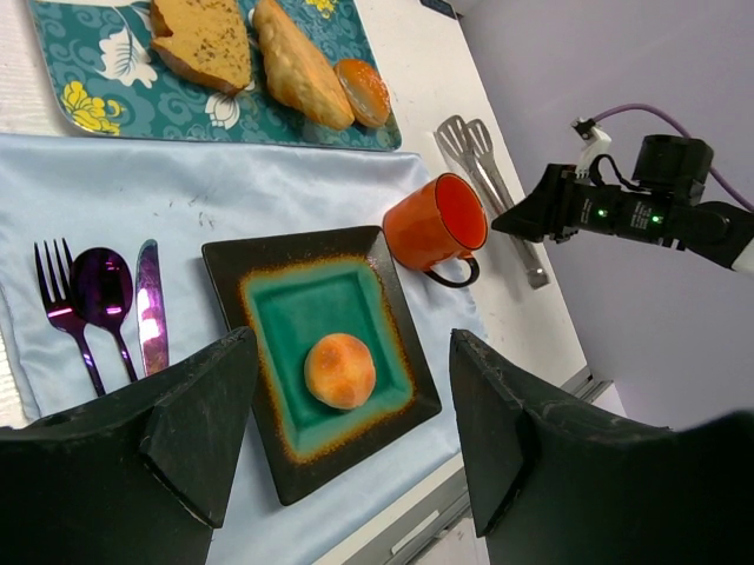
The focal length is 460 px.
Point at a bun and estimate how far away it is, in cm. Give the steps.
Location: (338, 367)
Edge pixels: (340, 333), (340, 409)
Size in pixels = 409 - 333 = 76 px
Real size: about 6.3 cm
Depth = focal length * real size / size in pixels = 460 * 6.3 / 76 = 38.1 cm
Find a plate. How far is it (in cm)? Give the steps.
Location: (302, 287)
Edge pixels: (292, 234), (362, 459)
Size in pixels = sqrt((362 - 292)^2 + (459 - 234)^2) = 236 px
Real size: about 20.7 cm
Depth = focal length * real size / size in pixels = 460 * 20.7 / 236 = 40.3 cm
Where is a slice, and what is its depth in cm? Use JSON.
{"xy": [200, 40], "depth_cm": 39.9}
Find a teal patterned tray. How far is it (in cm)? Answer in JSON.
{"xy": [113, 87], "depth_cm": 36.1}
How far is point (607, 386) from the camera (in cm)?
80.1
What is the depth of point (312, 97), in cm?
43.8
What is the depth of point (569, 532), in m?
0.065
